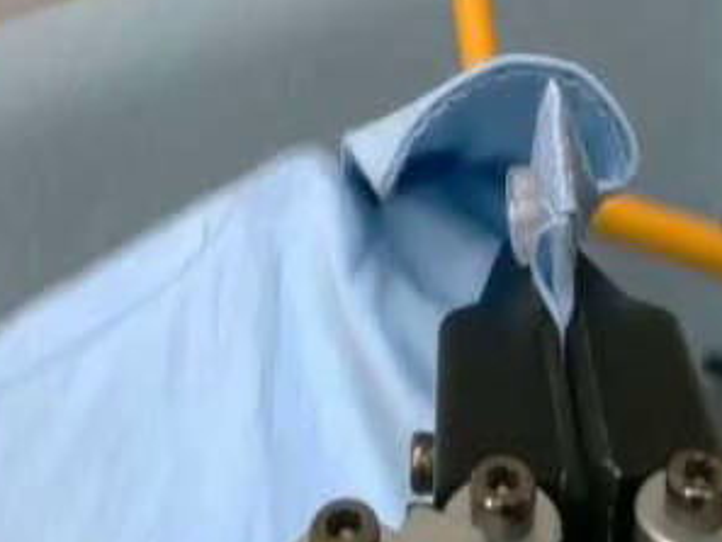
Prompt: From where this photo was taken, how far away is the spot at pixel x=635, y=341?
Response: Depth: 11.4 cm.

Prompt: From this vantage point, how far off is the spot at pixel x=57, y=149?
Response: I'd say 49.3 cm.

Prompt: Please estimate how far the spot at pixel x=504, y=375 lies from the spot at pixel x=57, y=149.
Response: I'd say 43.3 cm.

